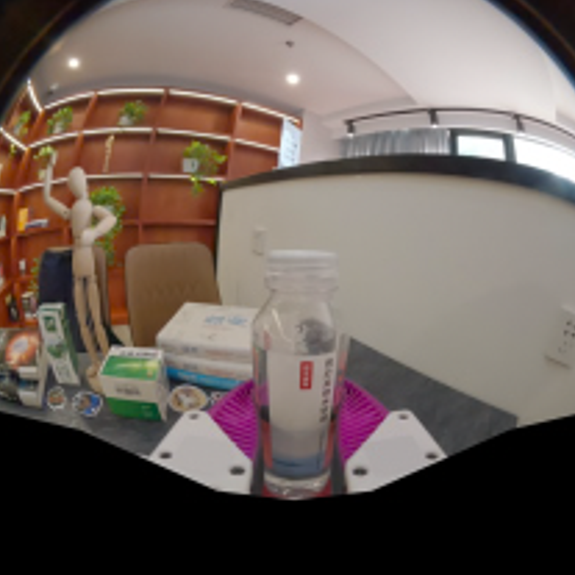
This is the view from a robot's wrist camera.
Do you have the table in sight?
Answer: Yes
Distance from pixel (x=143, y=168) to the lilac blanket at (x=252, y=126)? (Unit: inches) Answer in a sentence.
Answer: There isn't a lilac blanket in this view.
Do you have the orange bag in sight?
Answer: No
